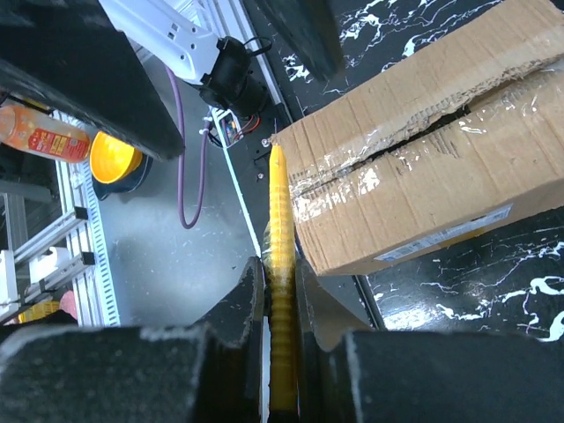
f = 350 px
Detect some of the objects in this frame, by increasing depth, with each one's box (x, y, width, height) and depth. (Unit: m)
- cardboard box: [275, 0, 289, 275], 0.269 m
- orange bottle: [0, 105, 91, 58], 0.662 m
- black bowl: [92, 154, 61, 47], 0.666 m
- yellow bowl: [90, 131, 53, 53], 0.676 m

